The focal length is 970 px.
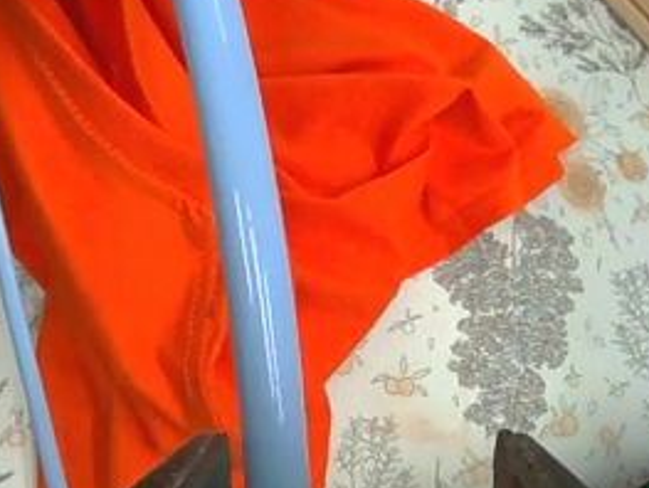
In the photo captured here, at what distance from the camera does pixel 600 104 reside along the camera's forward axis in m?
0.586

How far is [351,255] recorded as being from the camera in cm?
49.4

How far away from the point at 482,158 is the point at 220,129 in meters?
0.376

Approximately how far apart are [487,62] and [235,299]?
403mm

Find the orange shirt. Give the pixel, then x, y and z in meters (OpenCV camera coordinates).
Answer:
(371, 158), at (0.025, -0.044, 0.513)

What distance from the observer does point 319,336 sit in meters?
0.477

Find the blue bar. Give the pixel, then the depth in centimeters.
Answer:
[228,195], 15.3 centimeters

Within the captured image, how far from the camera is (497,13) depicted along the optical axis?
1.919ft

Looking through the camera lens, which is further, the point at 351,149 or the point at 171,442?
the point at 351,149

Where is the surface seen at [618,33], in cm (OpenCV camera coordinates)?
(18.3, -13.0, 60.5)

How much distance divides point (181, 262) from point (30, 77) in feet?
0.308

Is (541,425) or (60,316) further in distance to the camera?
(541,425)

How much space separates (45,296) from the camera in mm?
449

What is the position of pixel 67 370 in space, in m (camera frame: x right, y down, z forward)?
(-0.113, 0.057, 0.431)

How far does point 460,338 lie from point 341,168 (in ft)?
0.364

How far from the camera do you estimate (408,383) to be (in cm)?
50.5

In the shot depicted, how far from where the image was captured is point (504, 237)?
1.782ft

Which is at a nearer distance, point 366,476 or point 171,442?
point 171,442

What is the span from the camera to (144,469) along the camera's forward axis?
1.314 feet
